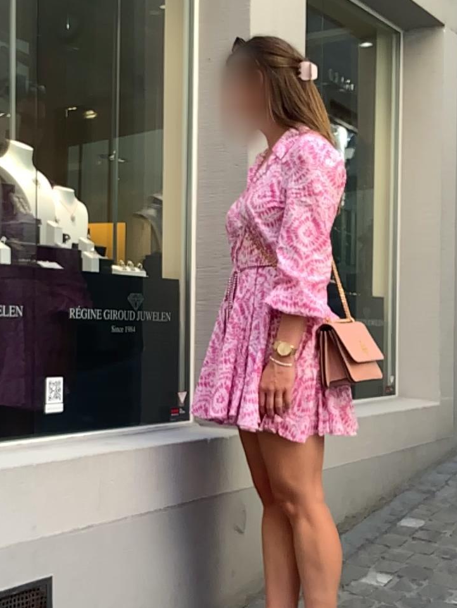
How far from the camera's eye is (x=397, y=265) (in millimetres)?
4758

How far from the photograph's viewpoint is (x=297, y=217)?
256cm

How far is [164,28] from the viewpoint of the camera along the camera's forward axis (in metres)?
3.41

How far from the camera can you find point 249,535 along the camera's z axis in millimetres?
2942

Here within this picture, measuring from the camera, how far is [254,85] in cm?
274

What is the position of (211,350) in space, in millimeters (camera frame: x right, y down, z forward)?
(-44, 124, 2712)

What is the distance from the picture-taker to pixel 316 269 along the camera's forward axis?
8.40 feet

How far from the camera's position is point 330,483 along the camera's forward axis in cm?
381

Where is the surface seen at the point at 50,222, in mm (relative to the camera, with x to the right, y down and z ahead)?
(-550, -252, 3136)

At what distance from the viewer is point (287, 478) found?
2668 millimetres

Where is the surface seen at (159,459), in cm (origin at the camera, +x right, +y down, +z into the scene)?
(-19, 44, 284)

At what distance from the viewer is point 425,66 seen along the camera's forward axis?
4774 millimetres
